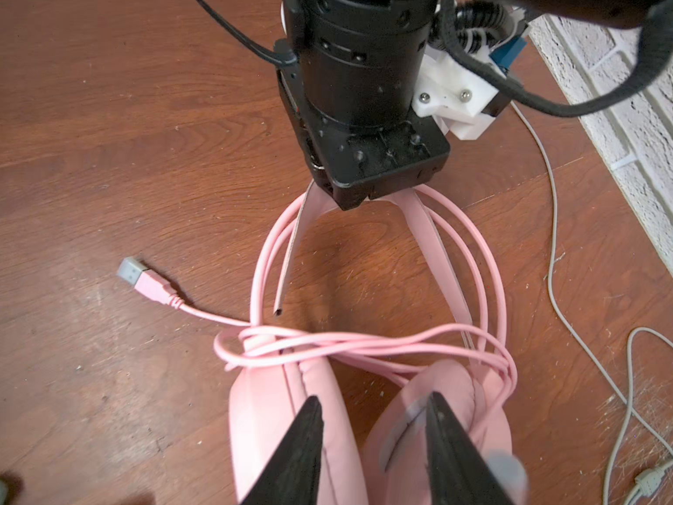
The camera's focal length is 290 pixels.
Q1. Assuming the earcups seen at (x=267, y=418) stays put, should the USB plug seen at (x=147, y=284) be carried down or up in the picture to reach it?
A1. down

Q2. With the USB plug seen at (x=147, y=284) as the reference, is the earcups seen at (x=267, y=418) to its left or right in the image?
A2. right

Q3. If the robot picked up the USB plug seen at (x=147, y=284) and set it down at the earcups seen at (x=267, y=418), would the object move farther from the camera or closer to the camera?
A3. closer

